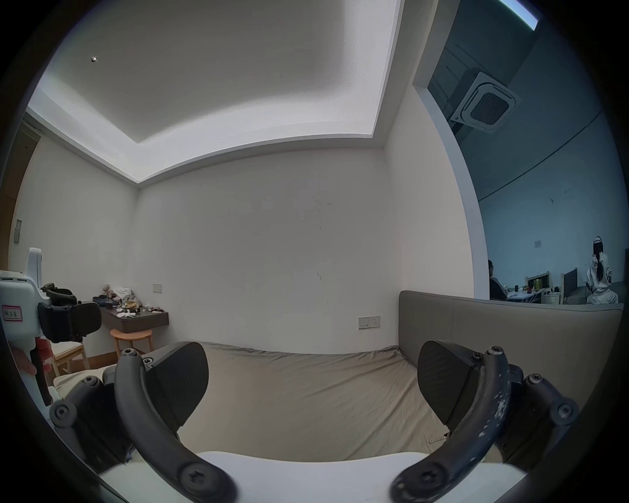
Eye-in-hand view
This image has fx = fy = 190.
The spot at pixel <342, 302> has a depth from the camera of 1.4 m.
In camera coordinates, the spot at pixel <211, 167> has a depth of 1.7 m.
Of the two, the spot at pixel <204, 346> and the spot at pixel <202, 211>, the one nearest the camera is the spot at pixel <204, 346>.
From where the picture was taken, the spot at pixel <379, 194> is about 1.5 m away.
In the depth comparison of the spot at pixel <259, 369> and the spot at pixel <333, 330>, the closer one is the spot at pixel <259, 369>.
The vector from the spot at pixel <333, 330> to the spot at pixel <204, 346> has a length of 1.2 m.
